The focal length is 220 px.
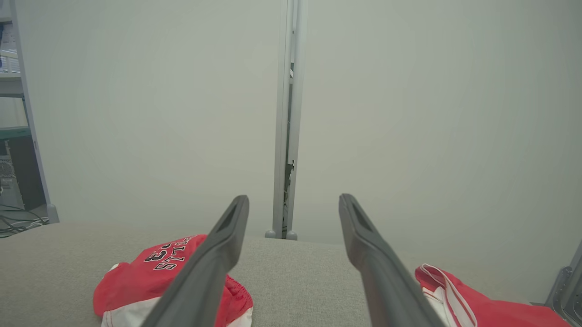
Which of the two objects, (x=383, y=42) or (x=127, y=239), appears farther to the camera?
(x=383, y=42)

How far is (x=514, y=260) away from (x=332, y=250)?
2.259 feet

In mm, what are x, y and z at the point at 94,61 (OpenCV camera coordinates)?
(-677, -353, 744)

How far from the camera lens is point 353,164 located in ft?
2.362

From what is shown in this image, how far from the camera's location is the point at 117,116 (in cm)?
77.7

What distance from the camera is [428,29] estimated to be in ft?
2.004

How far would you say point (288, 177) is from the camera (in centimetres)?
76.9

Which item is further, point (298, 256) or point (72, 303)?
point (298, 256)

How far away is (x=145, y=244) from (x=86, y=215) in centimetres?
70.1

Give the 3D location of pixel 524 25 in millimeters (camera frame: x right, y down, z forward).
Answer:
(633, -375, 570)

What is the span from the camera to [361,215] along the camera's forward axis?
91mm

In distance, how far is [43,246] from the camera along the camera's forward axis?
40.3 centimetres

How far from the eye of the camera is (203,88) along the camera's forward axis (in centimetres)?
72.3

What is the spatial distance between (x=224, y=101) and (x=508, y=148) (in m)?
0.868

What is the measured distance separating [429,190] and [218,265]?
77.9 centimetres

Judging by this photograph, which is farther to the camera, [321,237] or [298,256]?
[321,237]

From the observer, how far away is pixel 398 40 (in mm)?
629

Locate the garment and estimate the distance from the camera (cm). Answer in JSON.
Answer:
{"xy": [137, 276], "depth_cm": 24.3}
